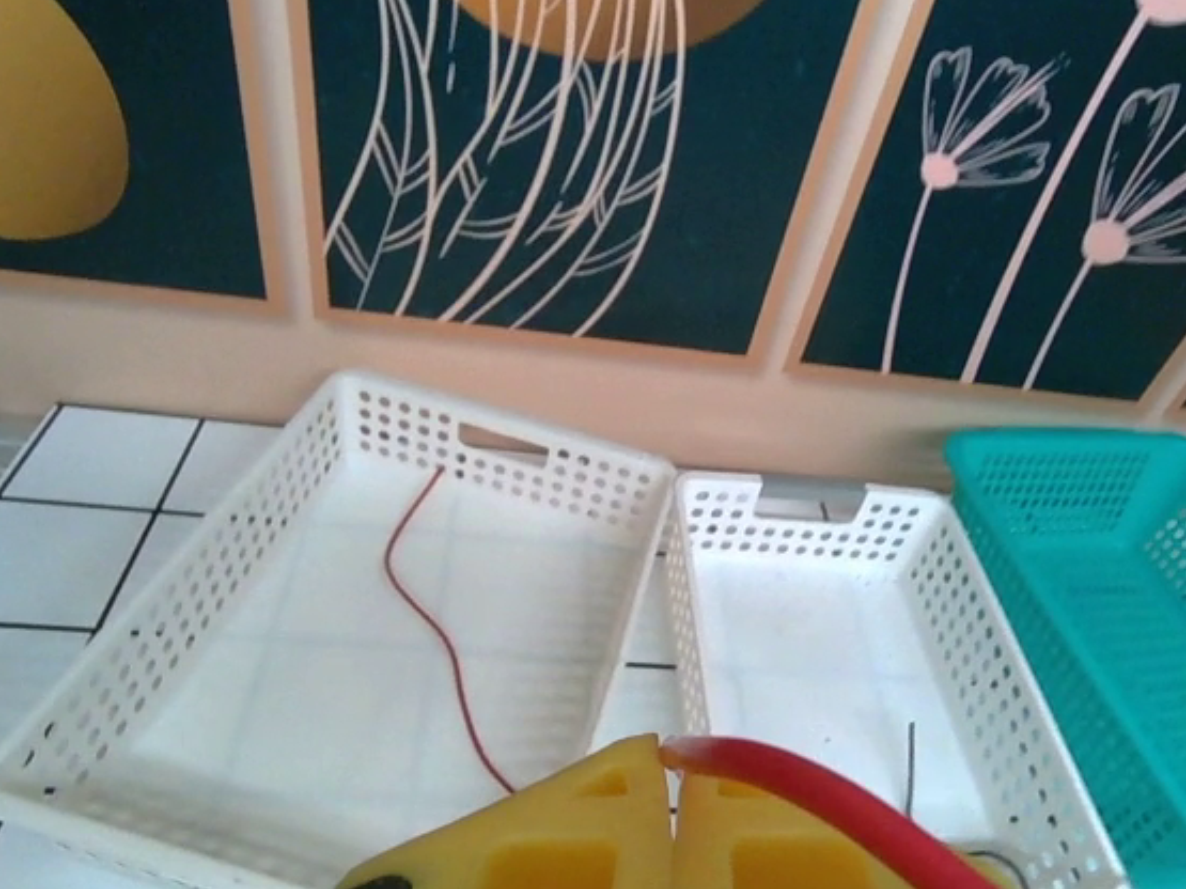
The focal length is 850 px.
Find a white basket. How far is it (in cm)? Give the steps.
Pixel: (255, 729)
Opposite edges: (171, 879), (575, 435)
Span in the image = √((575 - 171)² + (879 - 435)²) = 600 px
Physical span ≈ 34.4 cm
Distance = focal length × physical span / span in the image = 850 × 34.4 / 600 = 48.7 cm
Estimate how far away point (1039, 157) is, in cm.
55.8
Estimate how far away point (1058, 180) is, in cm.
57.1
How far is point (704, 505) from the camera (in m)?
0.595
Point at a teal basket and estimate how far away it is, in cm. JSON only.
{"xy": [1176, 614], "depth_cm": 69.2}
